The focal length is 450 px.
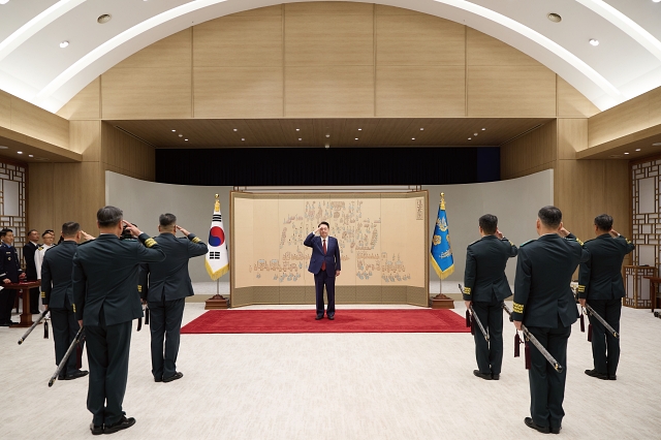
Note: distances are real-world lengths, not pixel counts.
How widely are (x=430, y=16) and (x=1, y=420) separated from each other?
10.4 m

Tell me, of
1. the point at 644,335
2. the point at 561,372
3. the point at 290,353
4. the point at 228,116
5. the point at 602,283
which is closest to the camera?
the point at 561,372

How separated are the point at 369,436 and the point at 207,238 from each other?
11306 millimetres

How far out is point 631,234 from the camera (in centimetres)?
1000

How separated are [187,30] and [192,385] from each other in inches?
337

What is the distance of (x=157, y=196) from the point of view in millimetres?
12609

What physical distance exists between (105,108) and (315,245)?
20.3 ft

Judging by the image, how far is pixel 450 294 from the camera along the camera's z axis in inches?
421

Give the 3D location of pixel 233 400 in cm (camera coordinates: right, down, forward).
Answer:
(-86, 160, 399)

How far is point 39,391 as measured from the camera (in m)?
4.23

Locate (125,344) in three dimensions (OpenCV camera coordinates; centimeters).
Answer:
(-152, 92, 333)

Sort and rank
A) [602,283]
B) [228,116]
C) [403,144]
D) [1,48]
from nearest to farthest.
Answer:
[602,283] < [1,48] < [228,116] < [403,144]

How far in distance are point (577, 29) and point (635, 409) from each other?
7.97 meters

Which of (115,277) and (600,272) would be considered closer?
(115,277)

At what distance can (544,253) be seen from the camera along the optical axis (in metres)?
3.19

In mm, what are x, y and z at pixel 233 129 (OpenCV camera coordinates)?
(-2427, -2271, 11266)

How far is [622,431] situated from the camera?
330 cm

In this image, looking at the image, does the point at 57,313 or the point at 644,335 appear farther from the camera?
the point at 644,335

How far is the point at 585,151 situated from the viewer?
9.73m

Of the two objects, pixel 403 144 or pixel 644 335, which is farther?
pixel 403 144

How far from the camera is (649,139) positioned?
7867 mm

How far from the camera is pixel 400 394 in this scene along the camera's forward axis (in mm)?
4145

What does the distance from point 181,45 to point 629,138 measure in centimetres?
940
